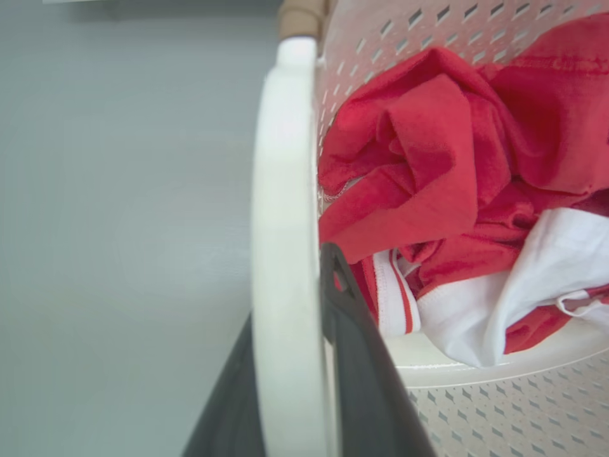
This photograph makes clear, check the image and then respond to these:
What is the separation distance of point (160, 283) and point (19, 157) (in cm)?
15.0

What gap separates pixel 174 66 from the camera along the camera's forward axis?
24.5cm

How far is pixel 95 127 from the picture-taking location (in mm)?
239

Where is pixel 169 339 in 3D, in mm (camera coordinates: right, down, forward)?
(-99, 82, 221)

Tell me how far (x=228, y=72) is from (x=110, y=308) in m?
0.201

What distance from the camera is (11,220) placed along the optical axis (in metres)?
0.228

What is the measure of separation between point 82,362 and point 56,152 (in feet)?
0.529

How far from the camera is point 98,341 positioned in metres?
0.218

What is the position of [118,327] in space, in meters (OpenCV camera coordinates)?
(-0.136, 0.073, 0.219)

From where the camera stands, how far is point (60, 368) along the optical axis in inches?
8.56

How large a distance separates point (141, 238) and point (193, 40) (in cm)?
16.0

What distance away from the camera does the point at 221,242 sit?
0.767 ft

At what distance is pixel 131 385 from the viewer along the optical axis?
216 millimetres

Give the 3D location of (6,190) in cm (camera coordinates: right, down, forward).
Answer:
(-23.0, -2.9, 23.0)

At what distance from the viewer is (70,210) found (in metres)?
0.233

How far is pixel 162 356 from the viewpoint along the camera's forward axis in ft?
0.720

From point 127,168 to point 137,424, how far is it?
7.58 inches

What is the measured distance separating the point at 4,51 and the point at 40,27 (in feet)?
0.114
